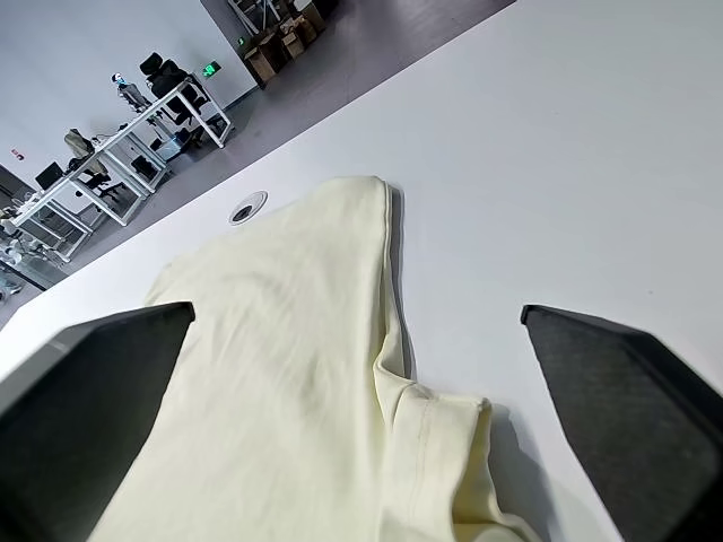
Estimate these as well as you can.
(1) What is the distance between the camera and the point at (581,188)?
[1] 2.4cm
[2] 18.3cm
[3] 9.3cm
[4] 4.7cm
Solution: 2
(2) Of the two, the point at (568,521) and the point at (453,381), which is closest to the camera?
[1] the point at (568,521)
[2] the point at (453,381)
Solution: 1
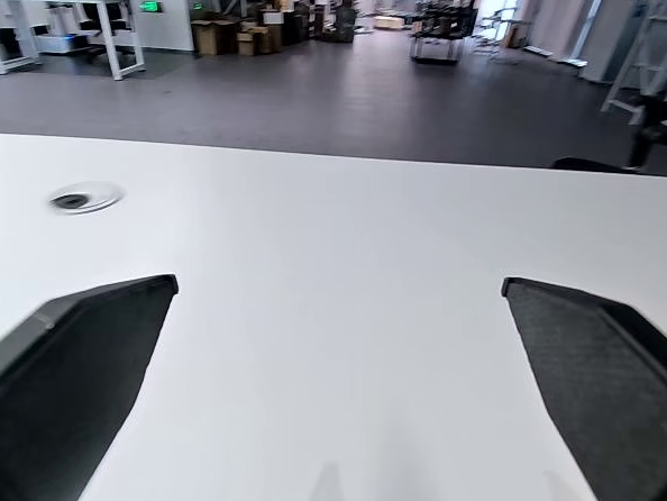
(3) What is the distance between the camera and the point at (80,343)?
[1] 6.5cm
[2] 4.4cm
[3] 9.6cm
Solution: 1
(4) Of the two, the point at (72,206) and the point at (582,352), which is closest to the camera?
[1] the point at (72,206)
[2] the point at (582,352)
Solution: 2
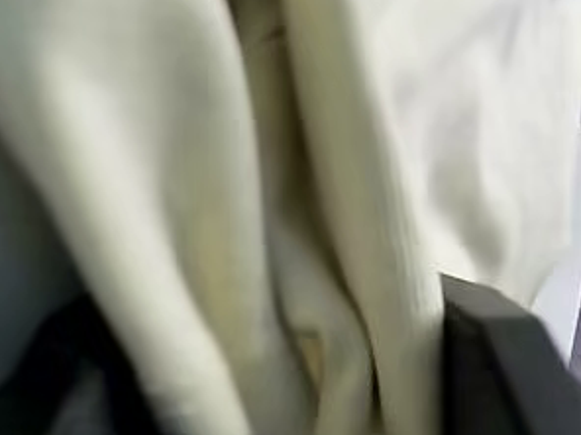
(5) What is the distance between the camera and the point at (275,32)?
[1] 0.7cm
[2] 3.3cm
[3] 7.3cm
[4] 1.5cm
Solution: 3
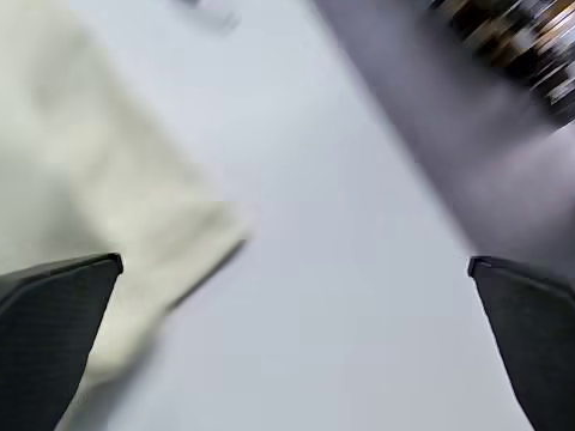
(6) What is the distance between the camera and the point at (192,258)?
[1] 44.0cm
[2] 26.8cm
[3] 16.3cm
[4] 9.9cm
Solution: 3
